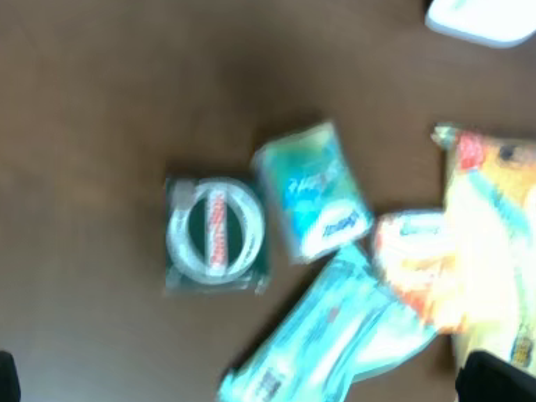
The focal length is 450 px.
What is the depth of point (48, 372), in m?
0.26
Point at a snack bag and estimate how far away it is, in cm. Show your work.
Location: (302, 167)
Opposite edges: (288, 136), (336, 247)
Span in the image = √((336 − 288)² + (247 − 136)²) = 121 px
Physical span ≈ 7.3 cm
Depth = focal length × physical span ÷ span in the image = 450 × 7.3 ÷ 121 = 27.1 cm
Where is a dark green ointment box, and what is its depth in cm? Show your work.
Location: (215, 237)
Opposite edges: (217, 177), (217, 290)
Span in the image = 290 − 177 = 113 px
Physical span ≈ 6.6 cm
Depth = focal length × physical span ÷ span in the image = 450 × 6.6 ÷ 113 = 26.3 cm
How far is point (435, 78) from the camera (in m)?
0.34
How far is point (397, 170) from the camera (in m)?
0.33
